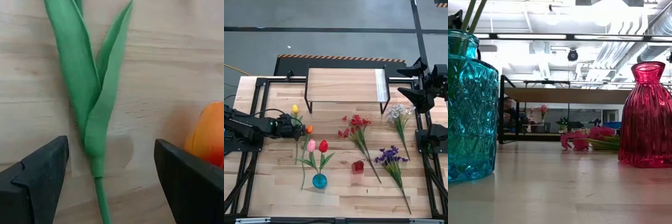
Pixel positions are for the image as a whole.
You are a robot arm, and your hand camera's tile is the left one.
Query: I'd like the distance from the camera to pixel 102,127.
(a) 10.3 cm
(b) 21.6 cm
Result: a
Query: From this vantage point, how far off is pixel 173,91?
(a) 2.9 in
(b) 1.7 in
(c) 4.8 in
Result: c
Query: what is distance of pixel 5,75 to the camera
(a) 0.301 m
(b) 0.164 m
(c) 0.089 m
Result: c
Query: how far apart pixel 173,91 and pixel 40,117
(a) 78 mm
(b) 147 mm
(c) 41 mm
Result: a
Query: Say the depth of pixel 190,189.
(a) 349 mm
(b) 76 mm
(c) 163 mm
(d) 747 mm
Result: b
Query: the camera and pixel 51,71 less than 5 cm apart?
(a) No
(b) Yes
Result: a
